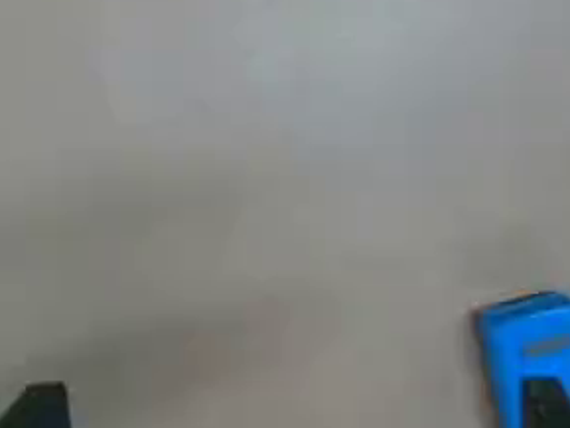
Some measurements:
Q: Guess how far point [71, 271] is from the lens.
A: 434 mm
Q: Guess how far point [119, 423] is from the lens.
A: 448 mm
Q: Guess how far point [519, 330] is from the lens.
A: 425 mm
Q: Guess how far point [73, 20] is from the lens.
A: 414 mm
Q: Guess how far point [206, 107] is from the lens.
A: 425 mm
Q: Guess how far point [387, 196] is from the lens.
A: 439 mm
